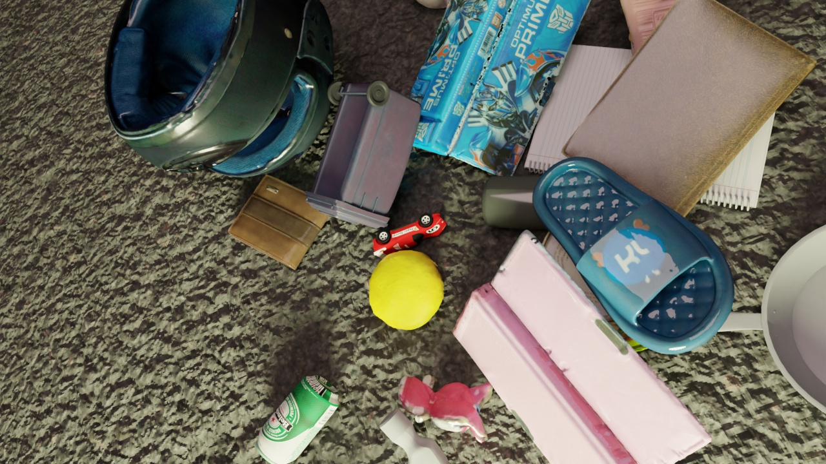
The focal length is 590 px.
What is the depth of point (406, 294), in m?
0.670
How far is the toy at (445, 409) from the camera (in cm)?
63.4
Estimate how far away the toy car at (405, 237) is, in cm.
71.1
